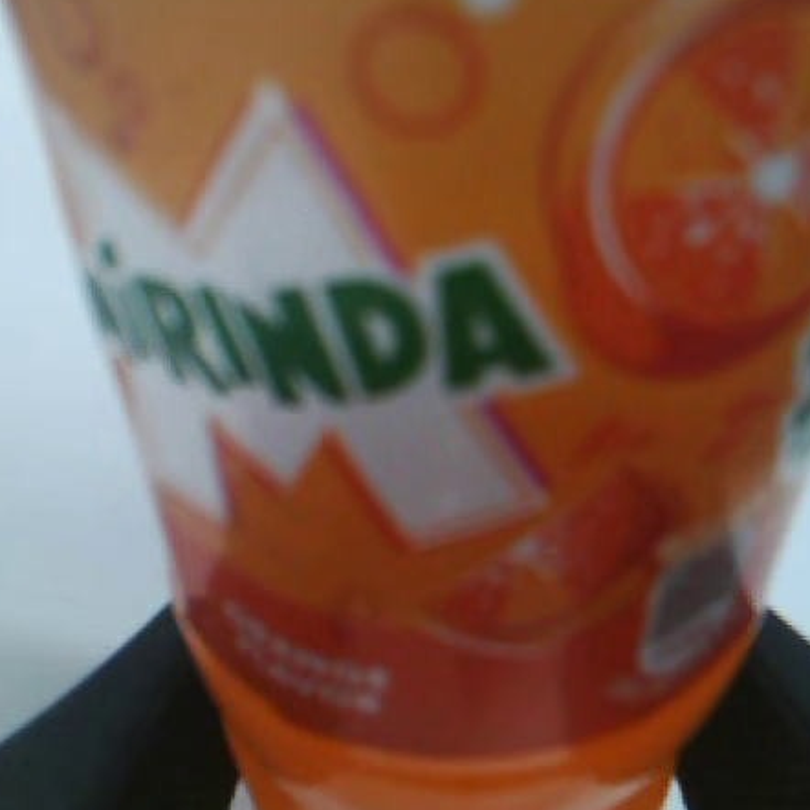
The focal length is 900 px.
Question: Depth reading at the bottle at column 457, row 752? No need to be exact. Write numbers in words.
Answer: eight centimetres

